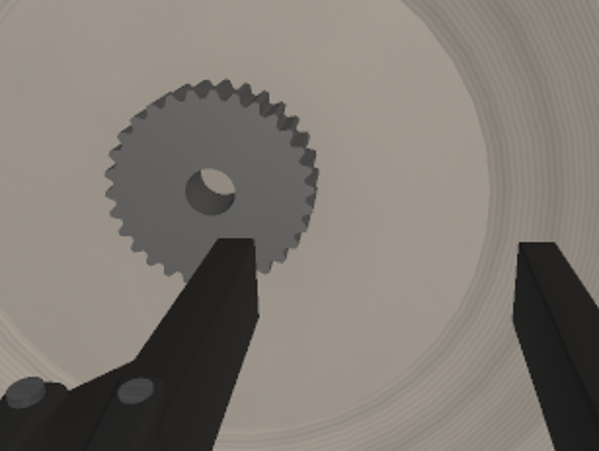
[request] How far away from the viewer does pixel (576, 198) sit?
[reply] 15.8 centimeters
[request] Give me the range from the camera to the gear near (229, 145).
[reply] 15.3 centimeters
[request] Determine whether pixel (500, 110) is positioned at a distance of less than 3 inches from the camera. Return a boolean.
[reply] false
